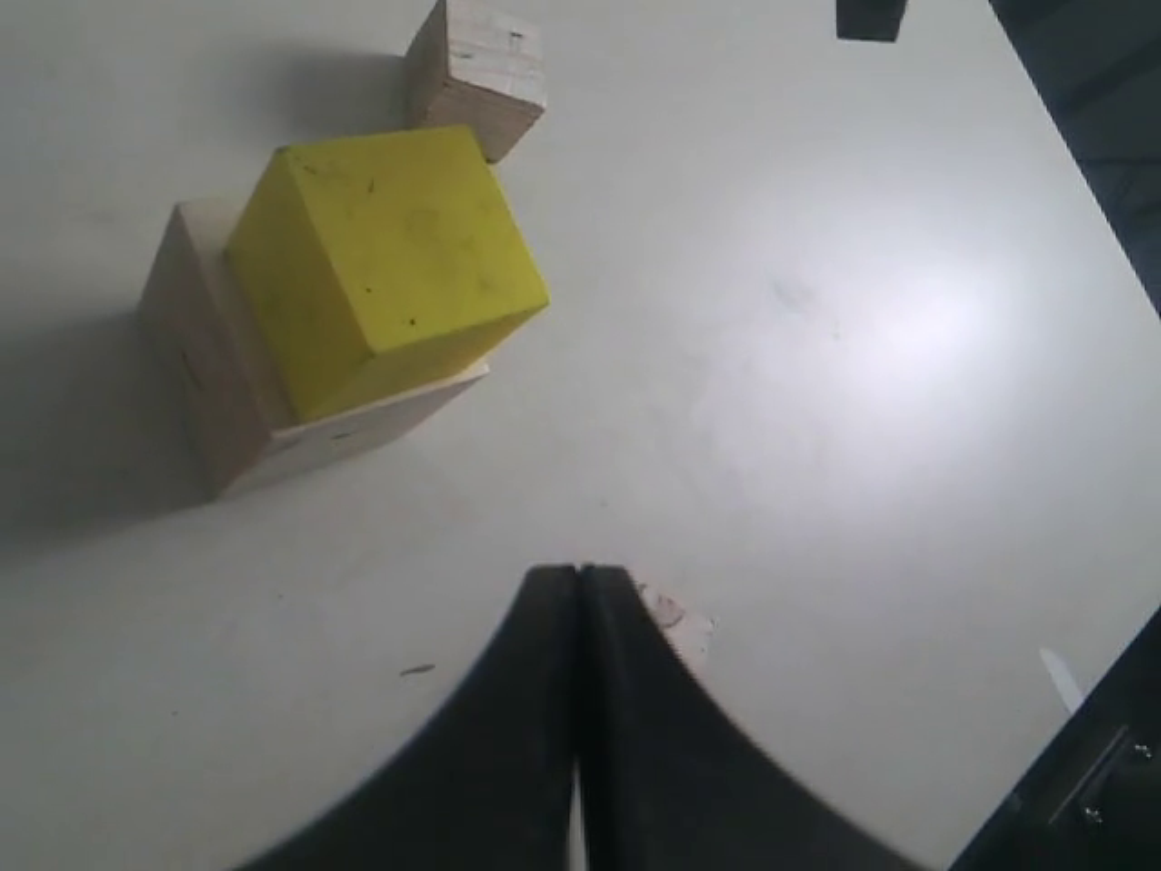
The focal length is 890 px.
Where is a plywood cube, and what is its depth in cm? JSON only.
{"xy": [474, 64], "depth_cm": 40.0}
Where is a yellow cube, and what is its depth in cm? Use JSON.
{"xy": [381, 262], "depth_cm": 23.4}
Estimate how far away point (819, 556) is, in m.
0.482
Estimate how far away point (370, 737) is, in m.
0.327
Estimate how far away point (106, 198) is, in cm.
34.2
